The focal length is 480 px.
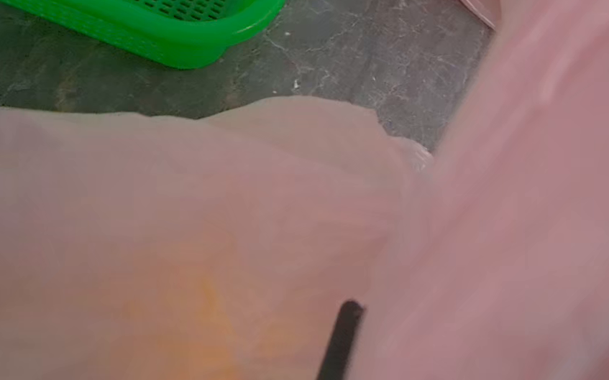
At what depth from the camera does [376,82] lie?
1.373 ft

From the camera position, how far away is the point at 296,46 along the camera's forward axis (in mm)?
413

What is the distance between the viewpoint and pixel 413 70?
1.422ft

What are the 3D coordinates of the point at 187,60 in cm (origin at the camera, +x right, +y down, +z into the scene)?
(-8.4, -9.0, 35.6)

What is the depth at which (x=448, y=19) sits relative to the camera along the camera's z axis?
0.464 m

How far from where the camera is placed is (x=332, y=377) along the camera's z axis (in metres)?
0.082

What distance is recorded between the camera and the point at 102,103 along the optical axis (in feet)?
1.181

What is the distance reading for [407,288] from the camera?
0.086 metres

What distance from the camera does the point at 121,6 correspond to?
0.915ft

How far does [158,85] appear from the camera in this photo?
373 millimetres
